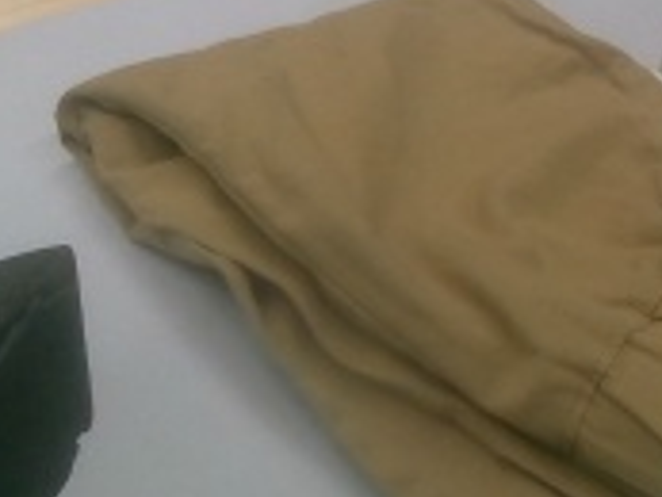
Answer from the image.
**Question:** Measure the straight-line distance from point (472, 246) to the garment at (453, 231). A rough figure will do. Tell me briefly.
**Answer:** Best guess: 0.01 meters.

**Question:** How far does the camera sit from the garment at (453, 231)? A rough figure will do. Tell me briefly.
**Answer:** 0.22 meters.

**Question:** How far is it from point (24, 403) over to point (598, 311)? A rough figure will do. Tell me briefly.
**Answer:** Around 0.15 meters.

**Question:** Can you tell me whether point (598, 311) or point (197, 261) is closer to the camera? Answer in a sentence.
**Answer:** That's point (598, 311).

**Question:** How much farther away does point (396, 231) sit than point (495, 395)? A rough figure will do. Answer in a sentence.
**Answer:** My estimate is 0.03 meters.

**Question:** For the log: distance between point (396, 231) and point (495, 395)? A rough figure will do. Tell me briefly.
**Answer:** 0.05 meters

